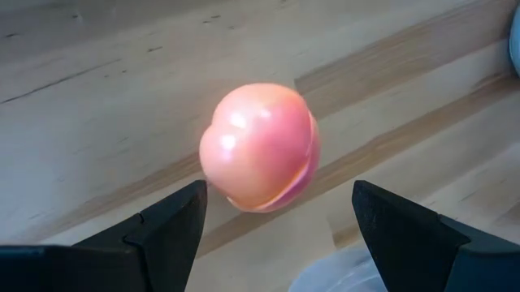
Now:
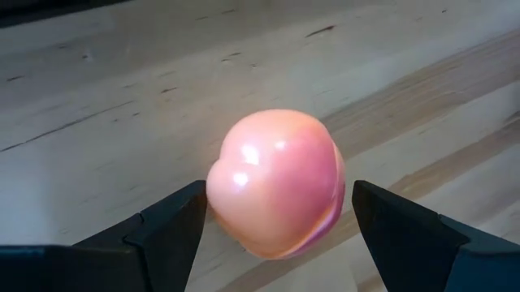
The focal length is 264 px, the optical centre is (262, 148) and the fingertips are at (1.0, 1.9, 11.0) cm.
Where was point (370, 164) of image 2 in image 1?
[343, 123]
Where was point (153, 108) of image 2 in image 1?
[140, 66]
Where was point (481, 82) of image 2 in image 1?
[452, 47]
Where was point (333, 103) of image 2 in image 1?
[308, 65]
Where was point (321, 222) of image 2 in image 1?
[297, 176]
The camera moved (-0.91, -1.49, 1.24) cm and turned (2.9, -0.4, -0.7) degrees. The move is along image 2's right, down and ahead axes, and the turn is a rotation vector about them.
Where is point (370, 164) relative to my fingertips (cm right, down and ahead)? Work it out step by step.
Match in image 1: (343, 123)
Lens distortion: small
Corrected for the turn = (343, 123) rotated by (-2.9, 0.4, 0.7) degrees = (345, 137)
Parallax in y = 137 - 164 = -27 px
Pixels from centre = 137 - 148 = -11 px
Depth = (focal length * move down - pixels from centre * move ahead) / parallax = (264 * (-1.49) - (-11) * 1.24) / (-27) = (-393.36 - (-13.64)) / (-27) = -379.72 / (-27) = 14.1 cm
Right of the camera = (x - centre x) * depth / focal length = (370 - 262) * 14.1 / 264 = 5.8 cm
Down from the camera = (y - centre y) * depth / focal length = (164 - 148) * 14.1 / 264 = 0.9 cm
Offset = (right, down, depth) - fingertips = (5.8, 0.9, 14.1) - (1.0, 1.9, 11.0) = (4.8, -1.0, 3.1) cm
Between the fingers? no
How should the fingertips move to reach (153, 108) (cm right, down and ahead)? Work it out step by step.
Match in image 1: (140, 66)
Lens distortion: small
Corrected for the turn = (140, 66) rotated by (-2.9, 0.4, 0.7) degrees = (145, 79)
Parallax in y = 79 - 108 = -29 px
Pixels from centre = 79 - 148 = -69 px
Depth = (focal length * move down - pixels from centre * move ahead) / parallax = (264 * (-1.49) - (-69) * 1.24) / (-29) = (-393.36 - (-85.56)) / (-29) = -307.8 / (-29) = 10.6 cm
Right of the camera = (x - centre x) * depth / focal length = (153 - 262) * 10.6 / 264 = -4.4 cm
Down from the camera = (y - centre y) * depth / focal length = (108 - 148) * 10.6 / 264 = -1.6 cm
Offset = (right, down, depth) - fingertips = (-4.4, -1.6, 10.6) - (1.0, 1.9, 11.0) = (-5.4, -3.5, -0.4) cm
Between the fingers? no
